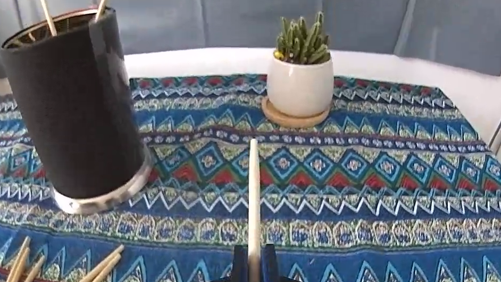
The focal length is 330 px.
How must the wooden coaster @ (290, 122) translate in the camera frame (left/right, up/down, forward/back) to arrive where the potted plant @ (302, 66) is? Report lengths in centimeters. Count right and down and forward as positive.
+0.8, -5.2, -4.3
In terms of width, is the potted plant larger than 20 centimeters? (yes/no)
No.
